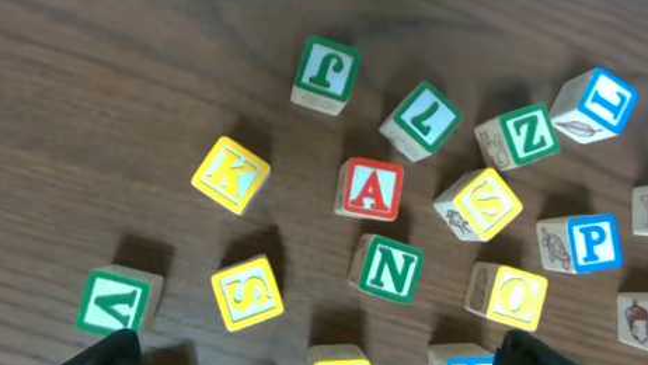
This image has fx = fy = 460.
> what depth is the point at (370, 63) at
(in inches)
10.9
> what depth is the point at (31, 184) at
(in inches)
9.6
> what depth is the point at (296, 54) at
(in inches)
10.7
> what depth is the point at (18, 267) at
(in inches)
9.4
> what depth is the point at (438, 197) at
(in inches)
10.8
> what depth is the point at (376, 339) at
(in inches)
10.3
